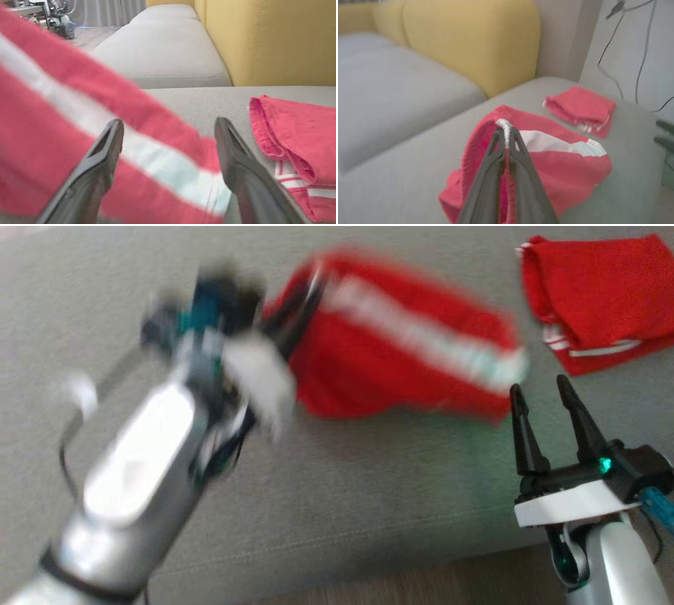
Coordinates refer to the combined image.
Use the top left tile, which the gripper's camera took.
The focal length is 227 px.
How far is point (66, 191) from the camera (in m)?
0.07
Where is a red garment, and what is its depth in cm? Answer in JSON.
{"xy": [21, 105], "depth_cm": 17.7}
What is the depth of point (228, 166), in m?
0.08
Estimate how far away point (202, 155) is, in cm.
23.5
